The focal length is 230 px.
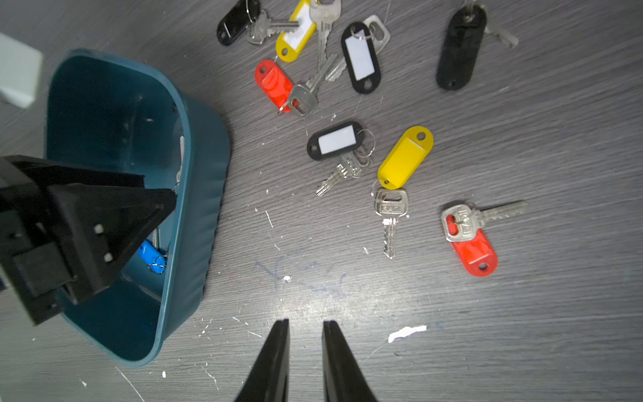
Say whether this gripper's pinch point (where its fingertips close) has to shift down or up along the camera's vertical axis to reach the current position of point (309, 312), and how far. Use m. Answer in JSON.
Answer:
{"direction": "down", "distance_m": 0.049}

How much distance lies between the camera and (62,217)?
12.4cm

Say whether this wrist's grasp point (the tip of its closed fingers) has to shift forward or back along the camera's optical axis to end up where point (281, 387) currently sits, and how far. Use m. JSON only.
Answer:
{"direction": "back", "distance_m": 0.022}

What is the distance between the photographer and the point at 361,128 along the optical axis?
0.180 metres

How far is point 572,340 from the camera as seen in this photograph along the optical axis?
0.154 m

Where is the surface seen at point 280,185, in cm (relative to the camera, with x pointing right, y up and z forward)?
(-3.0, 1.4, 21.3)

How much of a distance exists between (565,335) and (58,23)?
1.990ft

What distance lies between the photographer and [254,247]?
230 mm

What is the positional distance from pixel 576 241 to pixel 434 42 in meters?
0.156

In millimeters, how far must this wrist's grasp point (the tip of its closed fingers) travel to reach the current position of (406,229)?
117

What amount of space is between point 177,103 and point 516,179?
0.237m

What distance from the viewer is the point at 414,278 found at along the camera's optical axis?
0.601 feet

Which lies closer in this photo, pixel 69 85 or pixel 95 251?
pixel 95 251

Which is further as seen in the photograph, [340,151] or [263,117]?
[263,117]

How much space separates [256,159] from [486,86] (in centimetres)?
18.8

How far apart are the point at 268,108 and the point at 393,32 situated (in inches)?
4.51

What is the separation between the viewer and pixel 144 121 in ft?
0.827

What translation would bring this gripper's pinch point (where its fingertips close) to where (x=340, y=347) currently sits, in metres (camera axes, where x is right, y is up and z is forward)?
(0.009, 0.005, -0.019)

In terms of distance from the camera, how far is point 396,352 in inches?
7.70

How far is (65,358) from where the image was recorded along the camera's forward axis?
1.278 ft

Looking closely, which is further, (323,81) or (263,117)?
(263,117)

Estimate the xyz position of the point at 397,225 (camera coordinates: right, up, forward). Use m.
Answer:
(0.068, -0.018, 0.182)

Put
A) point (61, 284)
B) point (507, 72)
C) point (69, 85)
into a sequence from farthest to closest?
point (69, 85) → point (507, 72) → point (61, 284)

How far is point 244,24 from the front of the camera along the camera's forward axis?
0.200 metres

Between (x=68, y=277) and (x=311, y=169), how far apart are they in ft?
0.555

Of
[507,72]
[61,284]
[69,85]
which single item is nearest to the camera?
[61,284]

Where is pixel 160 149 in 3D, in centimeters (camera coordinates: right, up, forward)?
(-17.1, 5.5, 25.4)
